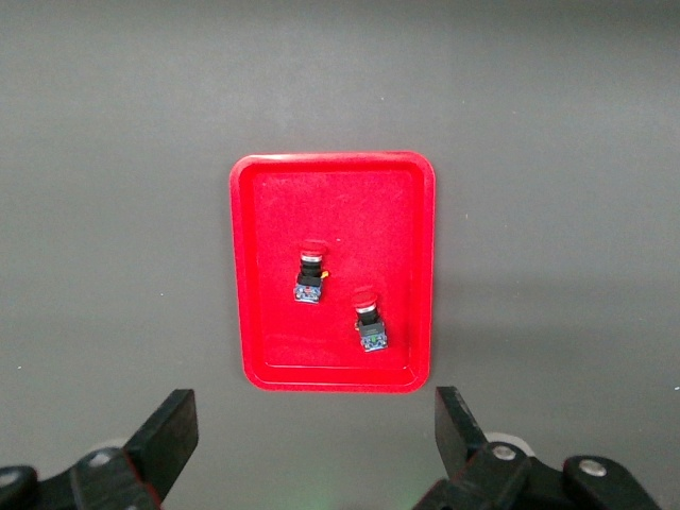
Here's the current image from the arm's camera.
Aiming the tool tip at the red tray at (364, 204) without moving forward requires 39 mm to the right and 102 mm up.
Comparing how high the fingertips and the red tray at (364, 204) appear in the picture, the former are lower.
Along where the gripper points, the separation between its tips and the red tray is 404 mm.
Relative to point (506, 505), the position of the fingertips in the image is higher.
